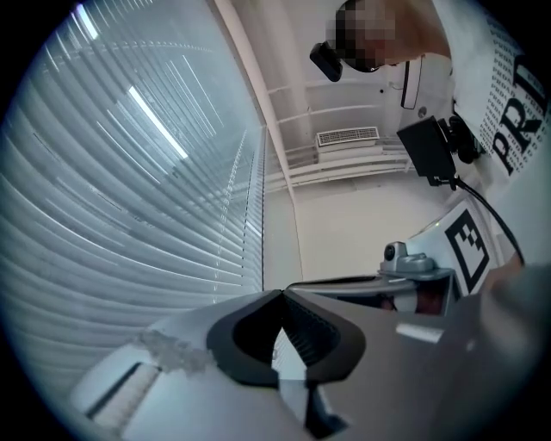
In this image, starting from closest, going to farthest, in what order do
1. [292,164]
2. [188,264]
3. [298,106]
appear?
[188,264]
[298,106]
[292,164]

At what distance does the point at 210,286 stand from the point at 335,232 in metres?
1.690

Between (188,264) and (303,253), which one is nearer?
(188,264)

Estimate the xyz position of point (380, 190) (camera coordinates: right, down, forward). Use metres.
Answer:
(1.724, -0.476, 1.773)

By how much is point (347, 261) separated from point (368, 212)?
0.808 meters

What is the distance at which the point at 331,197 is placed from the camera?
1.888m

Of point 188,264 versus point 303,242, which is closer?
point 188,264

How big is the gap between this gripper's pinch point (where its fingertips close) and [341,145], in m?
1.942

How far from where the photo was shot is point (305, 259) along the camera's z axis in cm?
152.3

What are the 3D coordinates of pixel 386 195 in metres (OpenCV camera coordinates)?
(1.795, -0.399, 1.713)

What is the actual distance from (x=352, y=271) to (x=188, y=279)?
1.680 metres

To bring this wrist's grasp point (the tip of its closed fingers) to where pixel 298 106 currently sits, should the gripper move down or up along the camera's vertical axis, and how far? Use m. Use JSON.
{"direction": "up", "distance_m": 1.520}

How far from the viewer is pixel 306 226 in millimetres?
1723

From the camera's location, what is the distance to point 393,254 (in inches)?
3.99

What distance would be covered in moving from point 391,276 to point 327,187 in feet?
6.899

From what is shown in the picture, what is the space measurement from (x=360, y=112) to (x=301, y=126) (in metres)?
0.916

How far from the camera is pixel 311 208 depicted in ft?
6.081

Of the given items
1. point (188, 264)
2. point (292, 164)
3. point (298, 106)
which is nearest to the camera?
point (188, 264)

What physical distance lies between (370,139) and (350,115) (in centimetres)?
46.7

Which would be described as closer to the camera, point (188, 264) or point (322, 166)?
point (188, 264)

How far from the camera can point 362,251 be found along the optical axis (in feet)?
4.727

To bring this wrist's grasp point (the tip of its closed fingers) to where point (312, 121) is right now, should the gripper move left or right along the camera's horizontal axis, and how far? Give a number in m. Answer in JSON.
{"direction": "right", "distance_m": 0.495}

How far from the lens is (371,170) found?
5.417 ft

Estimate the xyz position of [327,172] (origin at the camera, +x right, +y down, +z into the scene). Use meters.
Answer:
(0.720, -0.656, 1.685)

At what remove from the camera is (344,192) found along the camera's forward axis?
1.888m

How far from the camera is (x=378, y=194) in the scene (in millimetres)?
1754

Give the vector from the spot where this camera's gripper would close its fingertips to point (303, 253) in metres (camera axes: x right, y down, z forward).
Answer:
(0.334, 0.367, 1.452)
